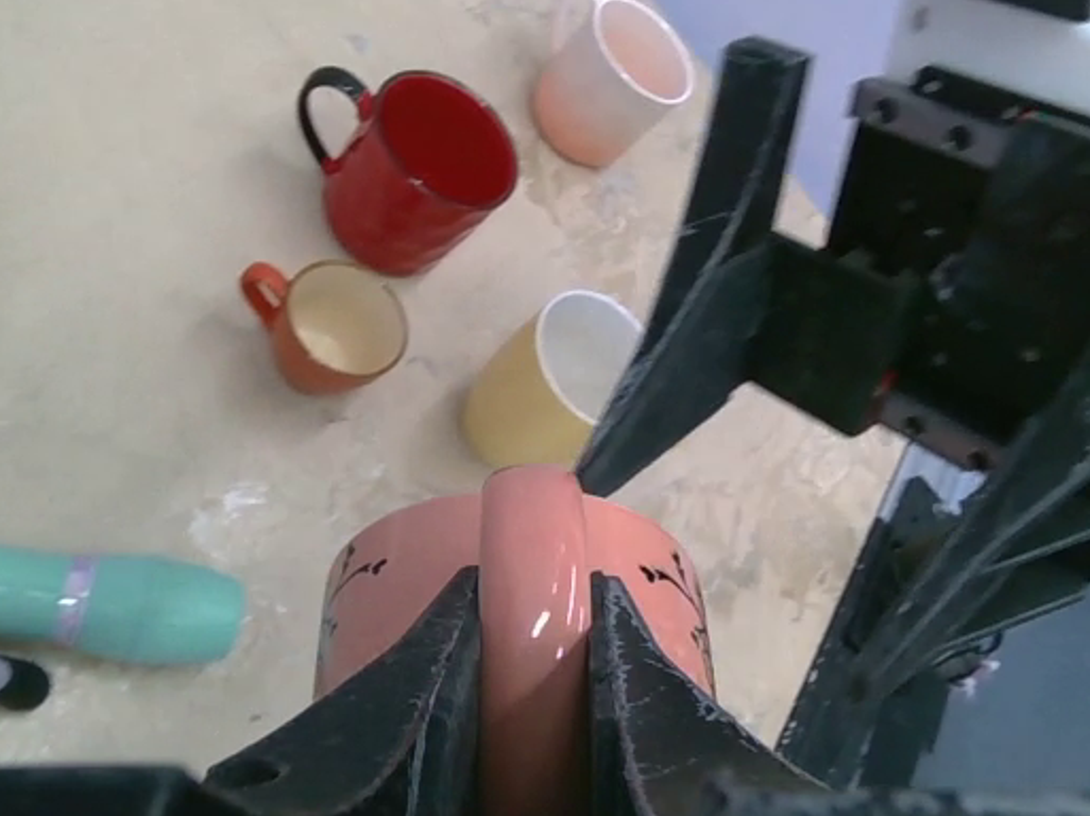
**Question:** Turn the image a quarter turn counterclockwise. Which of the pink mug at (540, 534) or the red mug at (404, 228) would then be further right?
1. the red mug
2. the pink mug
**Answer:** 2. the pink mug

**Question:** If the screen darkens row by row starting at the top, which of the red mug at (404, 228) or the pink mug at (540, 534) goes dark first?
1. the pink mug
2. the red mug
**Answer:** 2. the red mug

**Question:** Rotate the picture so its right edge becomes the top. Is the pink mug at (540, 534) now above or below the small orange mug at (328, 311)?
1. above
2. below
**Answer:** 1. above

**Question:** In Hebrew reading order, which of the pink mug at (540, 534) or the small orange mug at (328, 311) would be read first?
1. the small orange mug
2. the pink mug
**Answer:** 2. the pink mug

